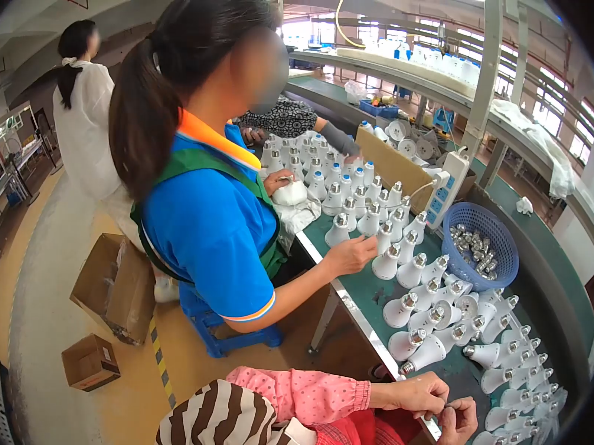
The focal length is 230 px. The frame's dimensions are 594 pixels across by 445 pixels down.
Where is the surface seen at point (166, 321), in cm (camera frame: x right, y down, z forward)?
(-76.5, 59.3, 110.0)

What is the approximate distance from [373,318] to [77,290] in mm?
1527

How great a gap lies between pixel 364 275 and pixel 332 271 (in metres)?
0.101

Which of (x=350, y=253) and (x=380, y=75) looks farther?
(x=380, y=75)

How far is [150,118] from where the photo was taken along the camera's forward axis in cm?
17.8

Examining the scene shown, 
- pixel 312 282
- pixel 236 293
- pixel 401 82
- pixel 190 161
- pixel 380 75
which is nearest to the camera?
pixel 190 161

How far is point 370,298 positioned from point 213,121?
0.456 m

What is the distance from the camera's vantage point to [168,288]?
1092mm

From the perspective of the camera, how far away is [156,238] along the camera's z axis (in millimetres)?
276

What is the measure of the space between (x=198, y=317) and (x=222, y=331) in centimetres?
17.3

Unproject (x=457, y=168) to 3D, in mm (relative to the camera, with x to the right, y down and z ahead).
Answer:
(387, -128, 434)

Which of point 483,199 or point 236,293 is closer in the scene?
point 236,293

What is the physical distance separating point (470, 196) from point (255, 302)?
85.5cm

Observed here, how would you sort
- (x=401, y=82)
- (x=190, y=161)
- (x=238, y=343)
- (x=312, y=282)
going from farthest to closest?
(x=238, y=343)
(x=401, y=82)
(x=312, y=282)
(x=190, y=161)

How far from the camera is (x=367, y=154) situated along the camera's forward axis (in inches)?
30.18

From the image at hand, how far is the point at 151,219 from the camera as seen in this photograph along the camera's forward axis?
10.29 inches

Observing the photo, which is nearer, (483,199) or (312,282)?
(312,282)

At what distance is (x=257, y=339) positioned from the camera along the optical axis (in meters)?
0.923

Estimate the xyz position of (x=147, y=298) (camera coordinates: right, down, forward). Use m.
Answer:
(-0.901, 0.465, 1.107)

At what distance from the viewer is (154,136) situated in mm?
192

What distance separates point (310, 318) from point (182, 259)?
3.029 feet

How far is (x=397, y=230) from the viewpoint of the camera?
1.868 feet

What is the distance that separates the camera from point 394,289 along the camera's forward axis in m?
0.485
